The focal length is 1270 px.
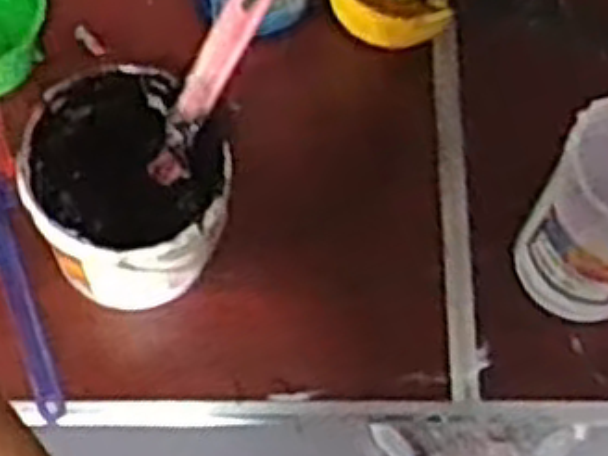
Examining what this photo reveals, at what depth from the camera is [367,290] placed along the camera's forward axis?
889 mm

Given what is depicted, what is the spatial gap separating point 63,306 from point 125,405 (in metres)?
0.09

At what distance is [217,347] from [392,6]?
0.27 metres

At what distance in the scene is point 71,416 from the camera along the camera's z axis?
846mm

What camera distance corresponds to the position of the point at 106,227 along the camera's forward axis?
0.82 metres

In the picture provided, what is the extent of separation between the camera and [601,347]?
2.874ft

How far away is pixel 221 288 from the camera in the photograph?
0.88 m

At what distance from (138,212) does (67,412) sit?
0.477 feet

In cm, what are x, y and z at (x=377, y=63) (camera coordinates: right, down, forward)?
(5.3, -12.0, 95.3)

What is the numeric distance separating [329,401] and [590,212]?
0.21 meters

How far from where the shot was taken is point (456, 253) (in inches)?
35.48

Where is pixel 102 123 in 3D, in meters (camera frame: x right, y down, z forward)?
(-0.129, -0.067, 0.819)

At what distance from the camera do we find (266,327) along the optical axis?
0.87m

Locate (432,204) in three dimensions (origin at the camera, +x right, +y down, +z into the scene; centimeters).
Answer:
(9.2, -1.6, 92.2)

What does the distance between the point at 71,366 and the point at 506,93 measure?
14.10 inches

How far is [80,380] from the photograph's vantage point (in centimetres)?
87.5

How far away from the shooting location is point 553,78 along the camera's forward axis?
878 millimetres
